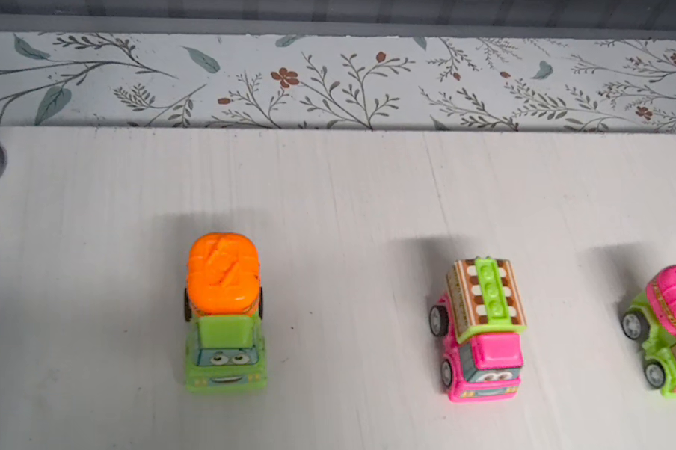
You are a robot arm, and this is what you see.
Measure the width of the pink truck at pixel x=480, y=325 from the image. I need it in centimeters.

4.1cm.

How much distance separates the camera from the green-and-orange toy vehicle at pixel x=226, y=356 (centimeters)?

17.6cm.

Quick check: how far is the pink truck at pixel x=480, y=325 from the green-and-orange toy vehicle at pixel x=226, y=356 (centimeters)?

9.5cm.

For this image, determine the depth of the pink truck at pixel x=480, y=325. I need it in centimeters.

19.2cm.

